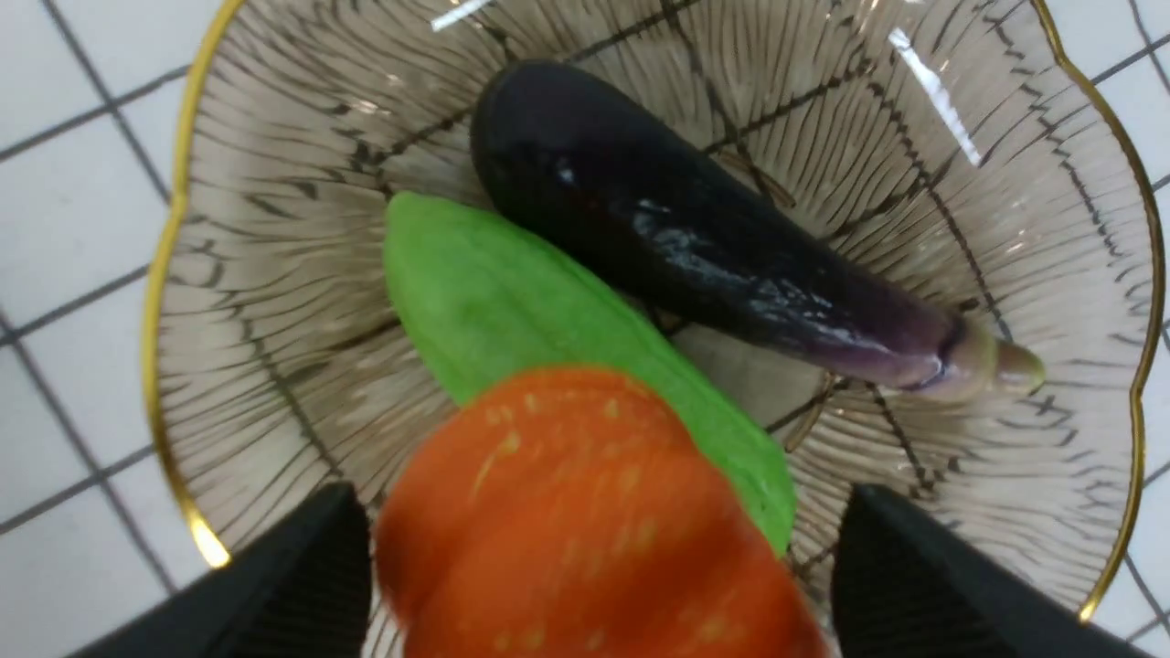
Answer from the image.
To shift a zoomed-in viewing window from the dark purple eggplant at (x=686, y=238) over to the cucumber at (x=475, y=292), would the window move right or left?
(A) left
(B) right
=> (A)
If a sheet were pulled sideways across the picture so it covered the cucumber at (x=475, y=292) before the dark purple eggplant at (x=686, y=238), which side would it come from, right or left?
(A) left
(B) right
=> (A)
